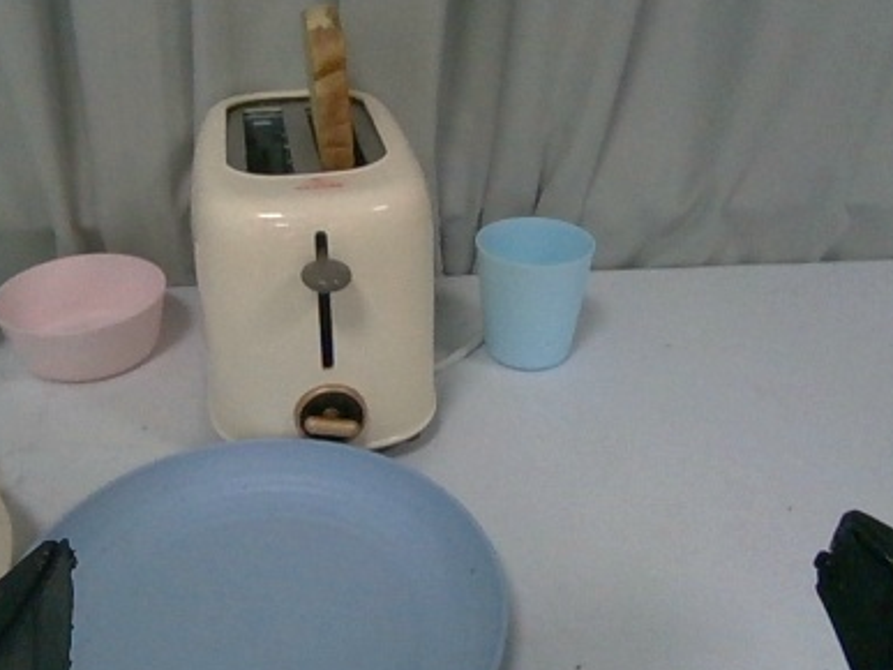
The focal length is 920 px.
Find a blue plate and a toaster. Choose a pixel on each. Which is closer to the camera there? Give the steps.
Blue plate: at (287, 641), depth ~ 41.6 cm
Toaster: at (314, 259), depth ~ 46.1 cm
Depths: 41.6 < 46.1
Answer: blue plate
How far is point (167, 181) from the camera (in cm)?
65.6
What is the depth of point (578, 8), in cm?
60.4
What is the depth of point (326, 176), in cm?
47.8
